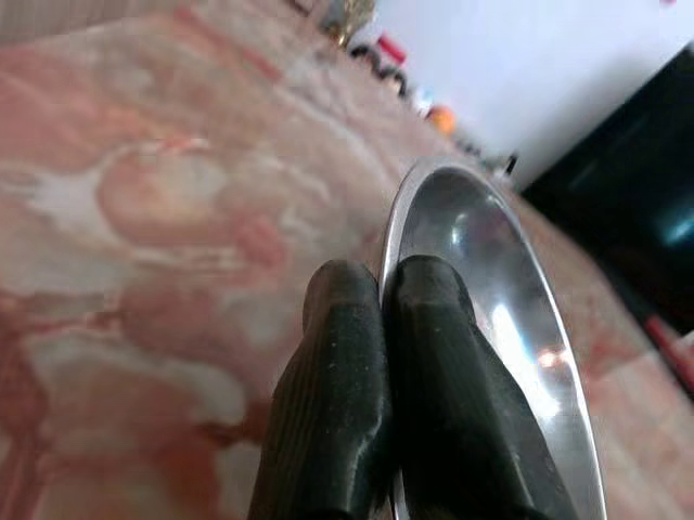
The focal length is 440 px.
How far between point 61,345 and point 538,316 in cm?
20.5

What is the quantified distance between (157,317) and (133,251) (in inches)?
1.39

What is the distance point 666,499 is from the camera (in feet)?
1.182

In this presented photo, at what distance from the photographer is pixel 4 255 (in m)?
0.154

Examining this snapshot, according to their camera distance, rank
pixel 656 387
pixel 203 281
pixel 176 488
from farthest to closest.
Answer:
pixel 656 387, pixel 203 281, pixel 176 488

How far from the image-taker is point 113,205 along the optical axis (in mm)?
201

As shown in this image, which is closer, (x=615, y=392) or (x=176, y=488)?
(x=176, y=488)

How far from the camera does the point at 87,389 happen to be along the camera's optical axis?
140 millimetres

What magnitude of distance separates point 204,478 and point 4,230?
115 millimetres

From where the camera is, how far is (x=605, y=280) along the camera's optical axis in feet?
2.741

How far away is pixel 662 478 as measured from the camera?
0.385m

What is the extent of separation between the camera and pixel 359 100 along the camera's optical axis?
24.05 inches

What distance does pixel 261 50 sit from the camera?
0.493 metres

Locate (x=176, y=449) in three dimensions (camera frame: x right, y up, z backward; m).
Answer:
(-0.057, -0.063, -0.144)

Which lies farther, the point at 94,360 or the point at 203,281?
the point at 203,281

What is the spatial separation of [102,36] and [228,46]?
159 mm

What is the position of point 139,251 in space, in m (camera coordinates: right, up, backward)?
(-0.092, 0.003, -0.191)

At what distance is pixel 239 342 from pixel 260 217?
98 mm

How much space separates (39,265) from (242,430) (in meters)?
0.095

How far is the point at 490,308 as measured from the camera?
0.699 feet

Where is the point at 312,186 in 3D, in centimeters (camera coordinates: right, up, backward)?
(-2.8, 5.5, -33.6)

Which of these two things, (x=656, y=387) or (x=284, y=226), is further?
(x=656, y=387)

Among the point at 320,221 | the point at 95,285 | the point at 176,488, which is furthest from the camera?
the point at 320,221
